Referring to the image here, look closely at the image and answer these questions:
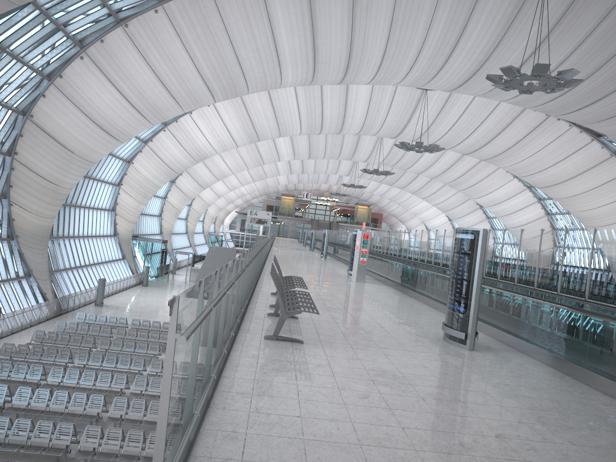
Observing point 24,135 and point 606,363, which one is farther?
point 24,135

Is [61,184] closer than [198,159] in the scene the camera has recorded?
Yes

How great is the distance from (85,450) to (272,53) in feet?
71.7

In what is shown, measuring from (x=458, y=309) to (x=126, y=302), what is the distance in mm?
33758

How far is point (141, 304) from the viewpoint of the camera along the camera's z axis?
126 feet

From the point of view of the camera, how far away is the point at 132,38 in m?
25.7

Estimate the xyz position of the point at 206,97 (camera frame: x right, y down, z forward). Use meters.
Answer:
(-6.04, -7.93, 31.62)

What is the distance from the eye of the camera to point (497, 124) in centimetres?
4583

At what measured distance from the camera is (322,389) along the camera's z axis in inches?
203

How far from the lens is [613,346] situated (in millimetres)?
6482

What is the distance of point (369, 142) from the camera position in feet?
210

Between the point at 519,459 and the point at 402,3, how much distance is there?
25735 mm

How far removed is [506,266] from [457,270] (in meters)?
5.30

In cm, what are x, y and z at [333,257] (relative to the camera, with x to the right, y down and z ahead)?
(181, 185, 3772)

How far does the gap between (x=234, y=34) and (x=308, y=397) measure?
2518cm

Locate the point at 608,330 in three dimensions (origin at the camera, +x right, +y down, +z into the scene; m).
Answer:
(3.73, 1.24, 6.62)

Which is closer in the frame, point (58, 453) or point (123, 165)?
point (58, 453)

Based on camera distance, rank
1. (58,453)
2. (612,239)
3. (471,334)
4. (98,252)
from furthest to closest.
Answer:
1. (98,252)
2. (58,453)
3. (612,239)
4. (471,334)

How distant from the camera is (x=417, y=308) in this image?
42.7ft

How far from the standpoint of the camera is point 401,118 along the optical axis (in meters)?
47.2

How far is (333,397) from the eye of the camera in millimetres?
4927

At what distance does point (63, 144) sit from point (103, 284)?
1081cm

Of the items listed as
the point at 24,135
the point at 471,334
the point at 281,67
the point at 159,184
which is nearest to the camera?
the point at 471,334
